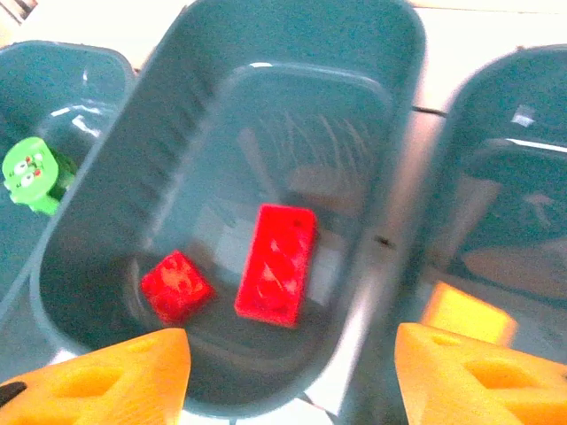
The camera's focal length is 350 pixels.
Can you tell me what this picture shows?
A gripper with two orange fingers is held over dark teal bins holding small colourful objects, including two red blocks in the middle bin.
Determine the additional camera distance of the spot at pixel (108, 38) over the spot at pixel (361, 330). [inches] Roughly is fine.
6
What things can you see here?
Dark bins, two red blocks, a green toy-like object with a face, a yellow-orange block, and orange gripper fingers
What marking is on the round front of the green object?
A cartoon-like face
